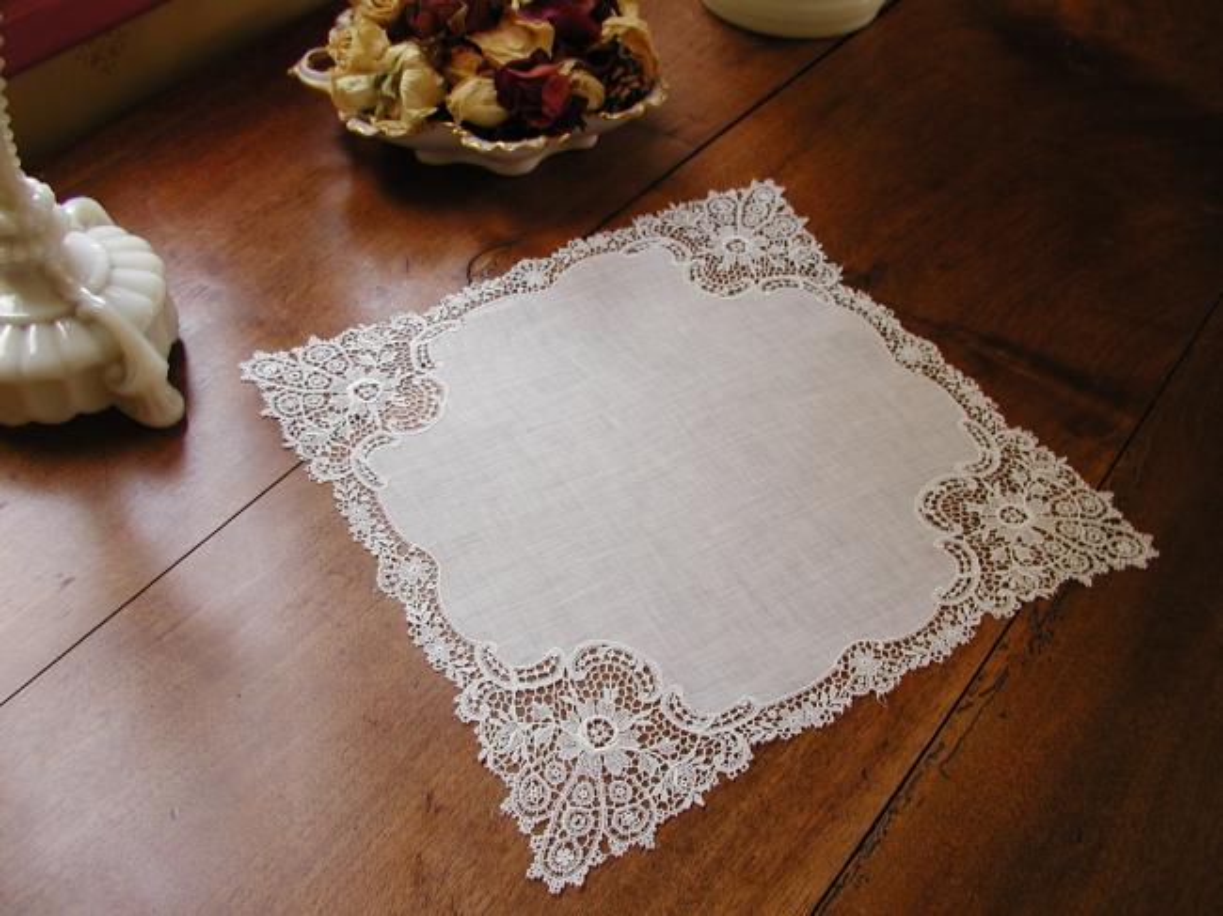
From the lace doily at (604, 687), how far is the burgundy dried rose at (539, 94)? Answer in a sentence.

The estimated distance from the burgundy dried rose at (539, 94) to the lace doily at (604, 687) is 330 millimetres.

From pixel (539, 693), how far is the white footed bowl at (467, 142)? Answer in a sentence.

The estimated distance from the white footed bowl at (467, 142) to pixel (539, 693) is 316 millimetres.

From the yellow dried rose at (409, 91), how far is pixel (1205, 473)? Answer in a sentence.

The estimated distance from pixel (1205, 473) to the yellow dried rose at (409, 91) is 454 millimetres.

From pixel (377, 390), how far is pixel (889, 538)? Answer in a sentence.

The estimated distance from pixel (889, 538) to pixel (377, 390) is 262 millimetres.

